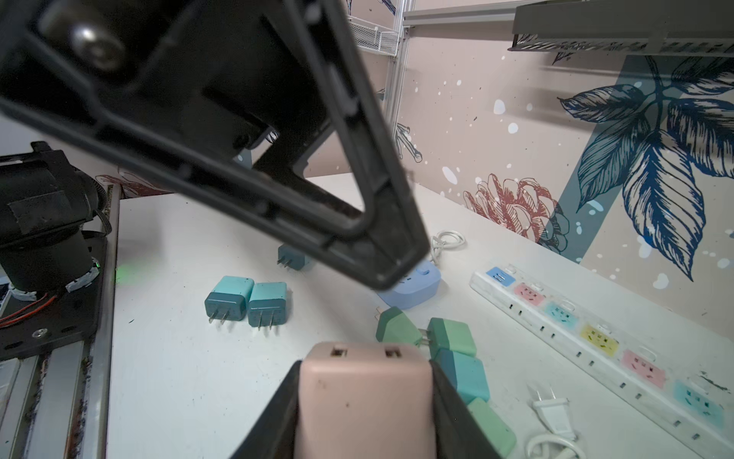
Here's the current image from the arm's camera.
The blue square socket seen at [266, 313] has a width of 4.1 centimetres.
From where the picture was taken, the long power strip seen at [663, 391] is about 26.5 centimetres away.
